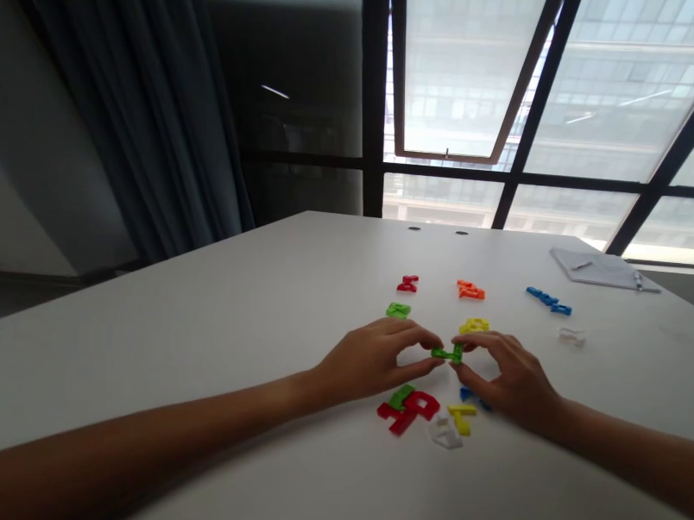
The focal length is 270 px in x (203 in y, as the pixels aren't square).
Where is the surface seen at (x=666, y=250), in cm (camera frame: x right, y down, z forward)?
(223.6, -11.3, 142.1)

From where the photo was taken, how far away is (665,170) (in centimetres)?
115.1

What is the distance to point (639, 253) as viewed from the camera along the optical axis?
1426 mm

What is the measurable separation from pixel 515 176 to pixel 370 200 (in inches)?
34.87

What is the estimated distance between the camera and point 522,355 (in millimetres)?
236

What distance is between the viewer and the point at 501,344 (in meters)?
0.238

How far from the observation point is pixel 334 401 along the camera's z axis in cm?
25.6

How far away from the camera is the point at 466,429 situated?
243 mm

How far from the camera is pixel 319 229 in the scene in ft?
3.301

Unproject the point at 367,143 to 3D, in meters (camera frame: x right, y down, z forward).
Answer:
(0.134, -0.884, 1.636)

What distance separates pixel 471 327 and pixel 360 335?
22.0 cm

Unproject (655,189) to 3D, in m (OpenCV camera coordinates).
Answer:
(1.782, -0.570, 1.221)

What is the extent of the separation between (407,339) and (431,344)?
3.8 cm

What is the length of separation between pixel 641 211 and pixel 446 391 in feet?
6.782

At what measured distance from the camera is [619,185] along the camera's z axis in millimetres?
1304

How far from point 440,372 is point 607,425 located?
0.188m

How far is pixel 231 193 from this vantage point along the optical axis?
1.928 m
